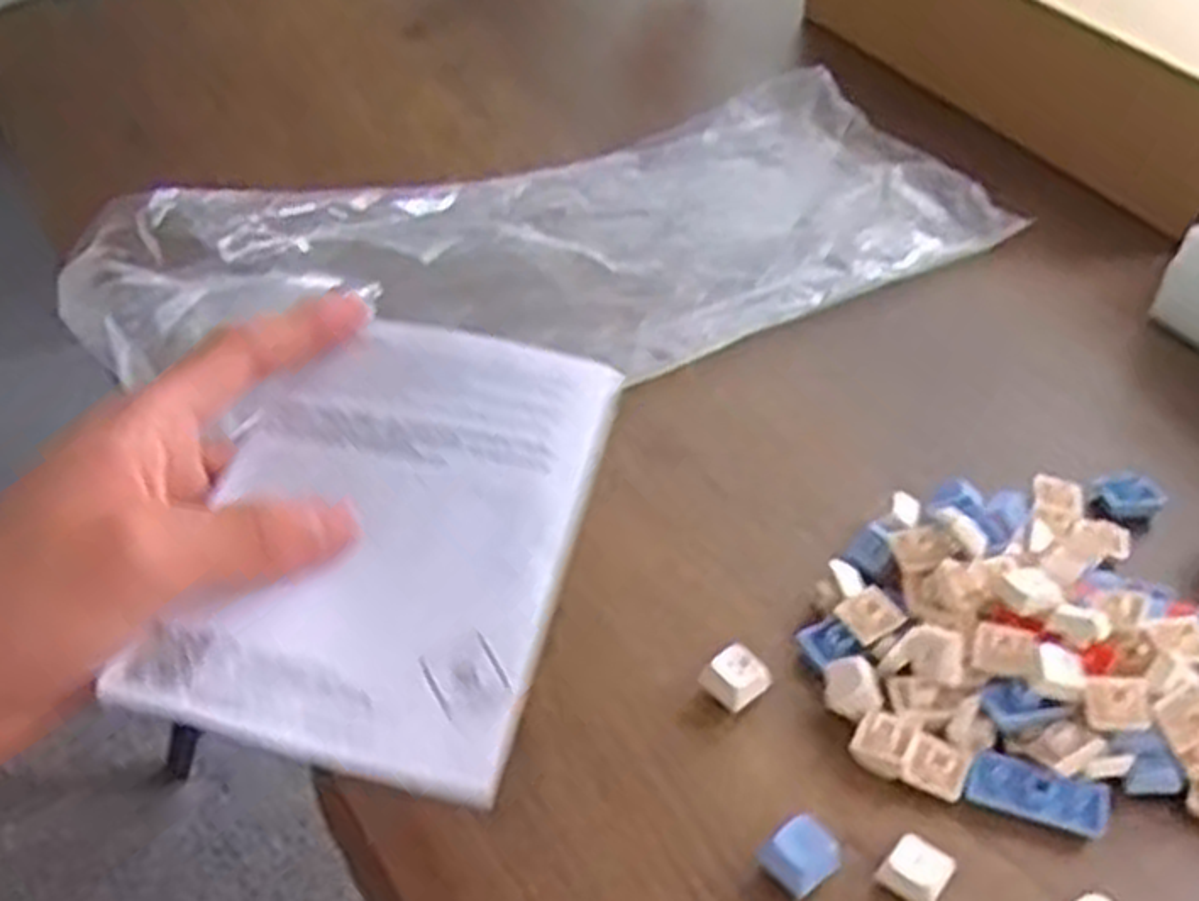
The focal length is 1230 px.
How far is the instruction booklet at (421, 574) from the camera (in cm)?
34.2
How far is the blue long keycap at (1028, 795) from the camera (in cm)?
39.1
